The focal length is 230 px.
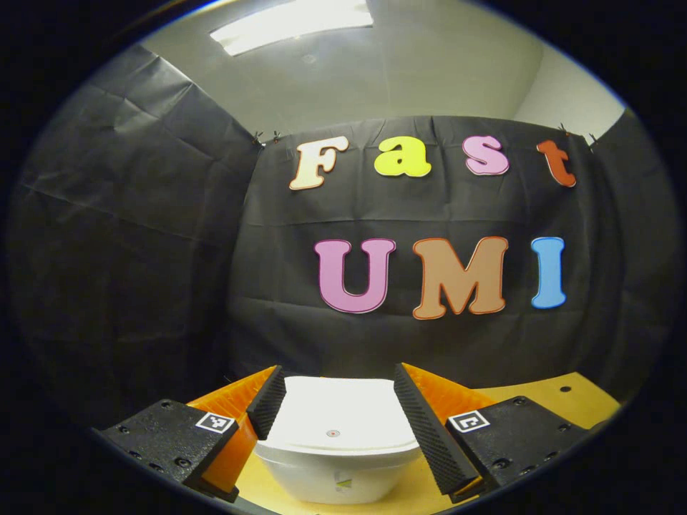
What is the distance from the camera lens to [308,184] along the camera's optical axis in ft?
3.006

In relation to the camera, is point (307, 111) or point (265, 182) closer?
point (265, 182)

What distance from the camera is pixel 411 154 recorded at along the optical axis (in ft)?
2.632

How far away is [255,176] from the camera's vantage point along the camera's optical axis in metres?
1.041

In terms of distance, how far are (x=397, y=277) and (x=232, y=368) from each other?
2.894 feet

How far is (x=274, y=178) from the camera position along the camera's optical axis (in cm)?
99.3

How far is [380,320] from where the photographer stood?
734 mm

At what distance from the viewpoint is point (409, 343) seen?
69.8cm

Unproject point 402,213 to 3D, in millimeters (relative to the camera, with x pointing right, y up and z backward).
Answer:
(205, 174, -754)

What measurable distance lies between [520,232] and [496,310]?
1.038ft

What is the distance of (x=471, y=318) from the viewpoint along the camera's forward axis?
0.642 meters

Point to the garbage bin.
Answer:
(336, 472)

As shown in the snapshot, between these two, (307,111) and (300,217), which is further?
(307,111)

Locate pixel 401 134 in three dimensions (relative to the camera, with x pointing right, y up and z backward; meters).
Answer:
(0.260, 0.621, -0.848)

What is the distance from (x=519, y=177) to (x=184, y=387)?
152.2cm

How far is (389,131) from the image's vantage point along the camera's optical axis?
2.871 ft

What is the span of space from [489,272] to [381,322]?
41.1 centimetres

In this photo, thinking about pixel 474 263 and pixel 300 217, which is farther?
pixel 300 217
